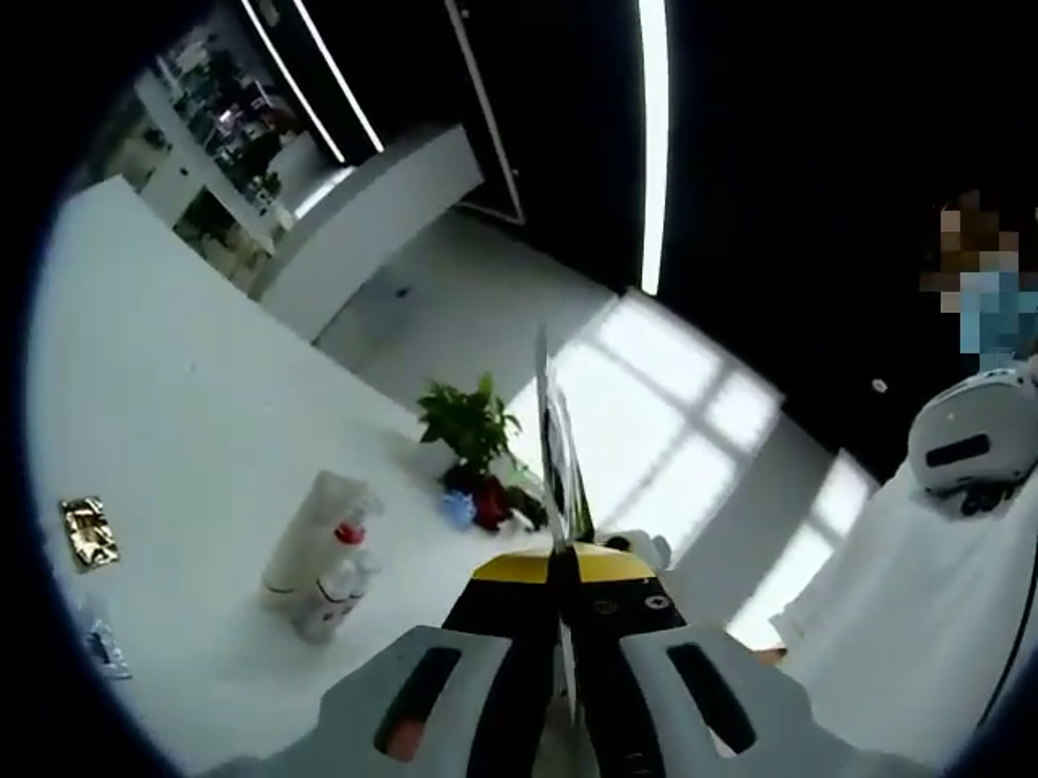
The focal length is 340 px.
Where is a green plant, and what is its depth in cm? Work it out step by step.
Position in the image: (471, 422)
Endpoints: (440, 383), (490, 463)
Apparent span = √((490 - 440)² + (463 - 383)²) = 94 px
Physical span ≈ 32.5 cm
Depth = focal length × physical span / apparent span = 340 × 32.5 / 94 = 117.6 cm
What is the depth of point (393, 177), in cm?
208.5
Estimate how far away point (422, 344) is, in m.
2.85
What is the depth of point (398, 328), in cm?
292.7
